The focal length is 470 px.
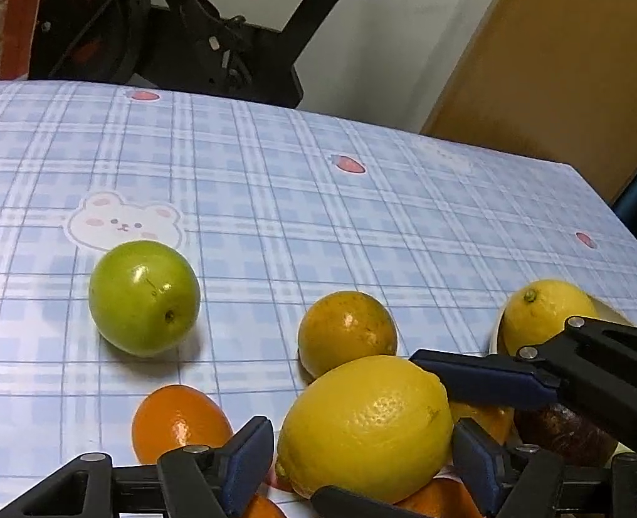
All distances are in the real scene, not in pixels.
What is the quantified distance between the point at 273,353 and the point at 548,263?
0.27 m

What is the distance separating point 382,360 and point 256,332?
3.20 inches

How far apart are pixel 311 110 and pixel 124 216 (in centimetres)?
112.3

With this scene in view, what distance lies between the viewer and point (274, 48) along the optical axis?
94.0 cm

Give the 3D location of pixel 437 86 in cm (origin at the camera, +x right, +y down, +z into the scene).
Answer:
(32.1, -49.0, 122.7)

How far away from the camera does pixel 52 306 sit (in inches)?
7.56

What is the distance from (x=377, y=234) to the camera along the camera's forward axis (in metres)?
0.31

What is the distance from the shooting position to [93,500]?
7.2cm

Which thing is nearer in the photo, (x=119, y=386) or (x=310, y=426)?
(x=310, y=426)

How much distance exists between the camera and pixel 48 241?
21.8cm

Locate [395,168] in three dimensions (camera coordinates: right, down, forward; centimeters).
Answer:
(6.5, -7.8, 39.6)

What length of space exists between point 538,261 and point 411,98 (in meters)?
1.00

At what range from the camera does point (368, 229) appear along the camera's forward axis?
1.028ft

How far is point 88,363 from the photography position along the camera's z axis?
0.586 ft

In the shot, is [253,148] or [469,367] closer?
[469,367]

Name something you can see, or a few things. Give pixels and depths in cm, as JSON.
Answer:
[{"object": "checked tablecloth", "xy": [370, 219], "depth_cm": 32.3}]

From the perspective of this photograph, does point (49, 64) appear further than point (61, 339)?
Yes

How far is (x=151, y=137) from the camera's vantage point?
0.31 m
